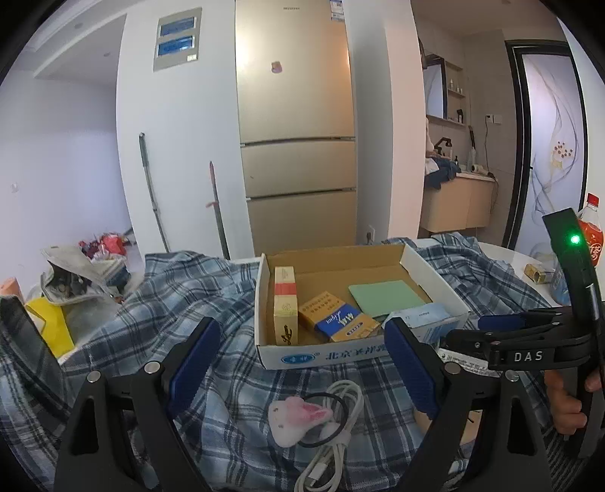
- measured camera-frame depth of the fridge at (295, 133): 0.918 m
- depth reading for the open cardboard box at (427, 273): 0.307 m
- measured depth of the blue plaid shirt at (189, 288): 0.305 m
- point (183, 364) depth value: 0.071 m
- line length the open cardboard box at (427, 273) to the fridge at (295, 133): 0.856 m
